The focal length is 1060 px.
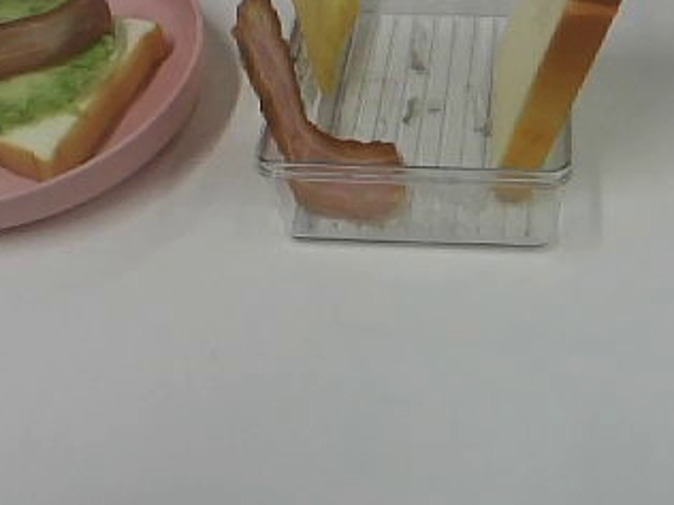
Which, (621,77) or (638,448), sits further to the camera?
(621,77)

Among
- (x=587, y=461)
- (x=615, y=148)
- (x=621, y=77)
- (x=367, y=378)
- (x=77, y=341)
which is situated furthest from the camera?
(x=621, y=77)

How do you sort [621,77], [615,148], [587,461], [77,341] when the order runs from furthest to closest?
1. [621,77]
2. [615,148]
3. [77,341]
4. [587,461]

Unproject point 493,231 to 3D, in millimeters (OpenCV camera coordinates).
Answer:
(68, -9, 459)

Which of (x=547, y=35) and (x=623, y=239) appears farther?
(x=623, y=239)

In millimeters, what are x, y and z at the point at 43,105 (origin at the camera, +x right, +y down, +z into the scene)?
(-134, -67, 516)

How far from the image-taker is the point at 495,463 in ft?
1.280

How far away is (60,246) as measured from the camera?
1.613 ft

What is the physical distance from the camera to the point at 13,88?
0.527 m

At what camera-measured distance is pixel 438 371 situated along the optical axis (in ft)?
1.384

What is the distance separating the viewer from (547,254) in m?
0.458

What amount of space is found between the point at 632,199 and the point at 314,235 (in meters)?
0.144

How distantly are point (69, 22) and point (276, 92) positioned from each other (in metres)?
0.144

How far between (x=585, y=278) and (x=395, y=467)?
4.78 inches

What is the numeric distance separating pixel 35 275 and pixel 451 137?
0.200 m

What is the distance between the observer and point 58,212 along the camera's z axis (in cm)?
50.6

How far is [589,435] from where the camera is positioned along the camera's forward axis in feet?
1.292

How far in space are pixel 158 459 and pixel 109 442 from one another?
0.071ft

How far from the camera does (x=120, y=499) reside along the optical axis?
0.399 meters

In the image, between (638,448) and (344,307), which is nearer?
(638,448)

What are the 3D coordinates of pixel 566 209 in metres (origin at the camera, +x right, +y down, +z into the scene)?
(0.103, -0.020, 0.476)

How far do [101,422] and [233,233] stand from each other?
108 mm

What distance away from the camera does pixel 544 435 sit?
39.6 centimetres
